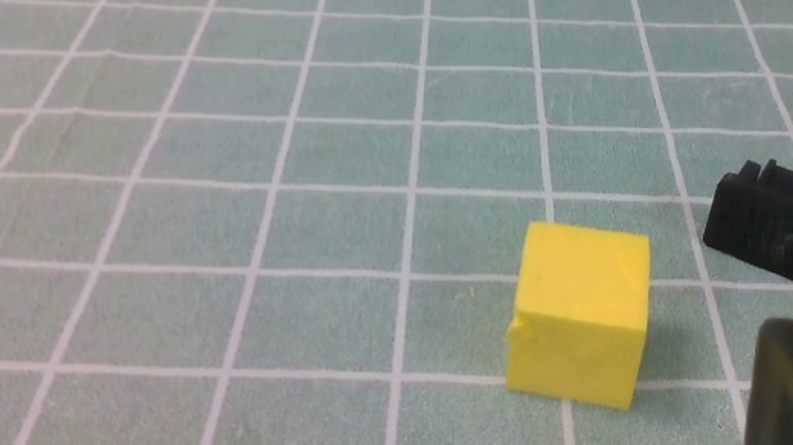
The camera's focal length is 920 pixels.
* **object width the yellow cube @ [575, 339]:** 34 millimetres
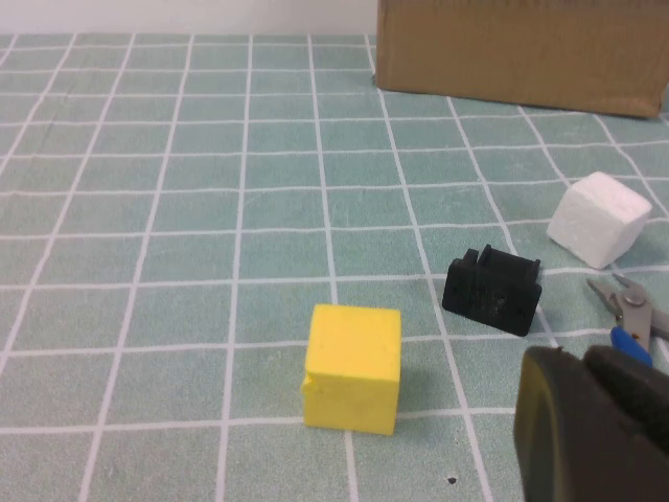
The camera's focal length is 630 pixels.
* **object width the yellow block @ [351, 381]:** 34 millimetres
